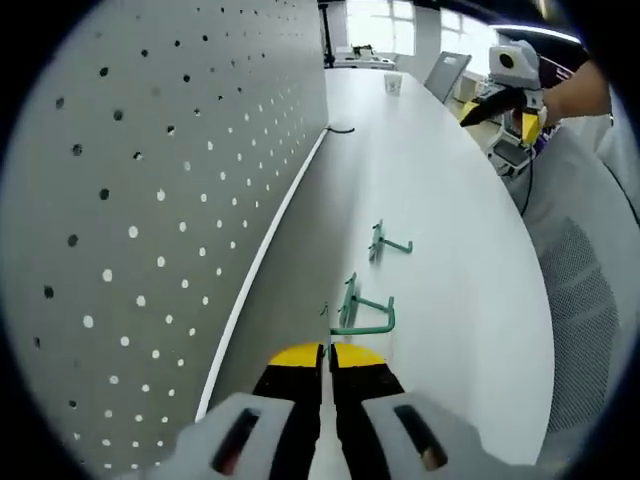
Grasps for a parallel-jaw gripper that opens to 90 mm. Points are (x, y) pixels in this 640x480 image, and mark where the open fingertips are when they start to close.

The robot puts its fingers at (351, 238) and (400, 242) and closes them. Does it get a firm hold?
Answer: Yes

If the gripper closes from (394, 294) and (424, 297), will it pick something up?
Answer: No

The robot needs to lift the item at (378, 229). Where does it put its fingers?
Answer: [[360, 241], [389, 245]]

